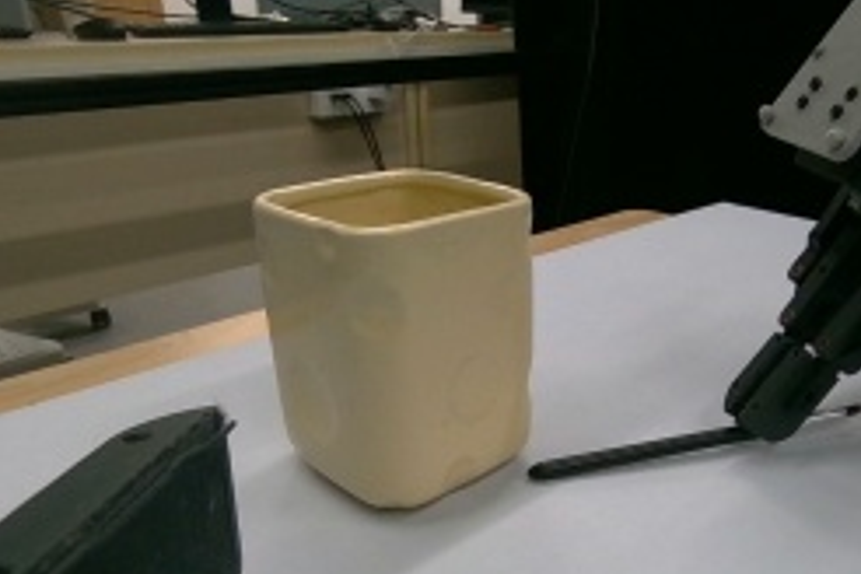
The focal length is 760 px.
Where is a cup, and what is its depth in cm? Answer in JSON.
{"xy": [404, 337], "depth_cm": 24.8}
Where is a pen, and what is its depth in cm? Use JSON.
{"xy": [635, 446], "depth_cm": 31.7}
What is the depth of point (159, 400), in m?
0.37
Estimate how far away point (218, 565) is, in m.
0.09
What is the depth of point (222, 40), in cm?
131.3
